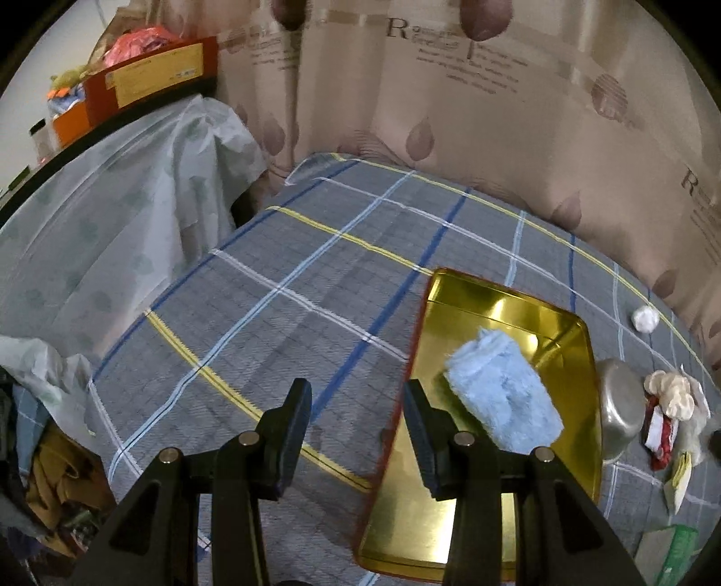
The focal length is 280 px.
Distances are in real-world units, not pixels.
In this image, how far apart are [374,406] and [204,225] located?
68.4cm

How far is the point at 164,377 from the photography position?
7.81 inches

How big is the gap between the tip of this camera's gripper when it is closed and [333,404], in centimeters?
8.0

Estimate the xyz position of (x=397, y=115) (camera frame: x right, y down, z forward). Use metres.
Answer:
(0.075, -0.346, 0.398)

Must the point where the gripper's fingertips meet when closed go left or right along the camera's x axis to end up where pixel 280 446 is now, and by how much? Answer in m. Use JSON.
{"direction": "left", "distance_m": 0.022}

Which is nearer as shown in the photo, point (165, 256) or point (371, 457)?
point (371, 457)

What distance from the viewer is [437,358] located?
0.749ft

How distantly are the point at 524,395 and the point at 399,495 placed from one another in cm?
11.8

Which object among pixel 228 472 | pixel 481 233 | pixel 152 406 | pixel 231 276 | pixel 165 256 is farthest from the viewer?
pixel 165 256

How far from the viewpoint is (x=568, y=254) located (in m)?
0.34

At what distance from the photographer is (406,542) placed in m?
0.14

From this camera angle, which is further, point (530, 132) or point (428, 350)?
point (530, 132)

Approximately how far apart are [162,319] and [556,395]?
399 mm

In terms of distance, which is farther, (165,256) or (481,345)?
(165,256)

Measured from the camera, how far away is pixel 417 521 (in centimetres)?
14.9

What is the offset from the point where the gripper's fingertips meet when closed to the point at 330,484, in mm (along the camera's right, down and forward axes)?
(-17, 85, 33)

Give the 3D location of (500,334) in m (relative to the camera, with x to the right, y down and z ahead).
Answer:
(0.120, 0.019, 0.206)

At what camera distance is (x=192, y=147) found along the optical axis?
50.0 centimetres

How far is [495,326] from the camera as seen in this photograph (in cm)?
25.2

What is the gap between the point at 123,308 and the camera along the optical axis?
506 millimetres

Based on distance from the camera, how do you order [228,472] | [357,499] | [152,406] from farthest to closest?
[152,406] > [357,499] > [228,472]

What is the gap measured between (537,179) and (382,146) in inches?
11.36

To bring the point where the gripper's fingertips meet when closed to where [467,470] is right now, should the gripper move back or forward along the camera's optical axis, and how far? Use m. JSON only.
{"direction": "back", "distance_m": 0.068}

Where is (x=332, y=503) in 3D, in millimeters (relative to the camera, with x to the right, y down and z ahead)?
(-16, 131, 155)

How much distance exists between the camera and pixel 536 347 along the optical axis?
0.780 ft

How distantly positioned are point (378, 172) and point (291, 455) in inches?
18.12

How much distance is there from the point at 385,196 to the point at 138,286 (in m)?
0.60
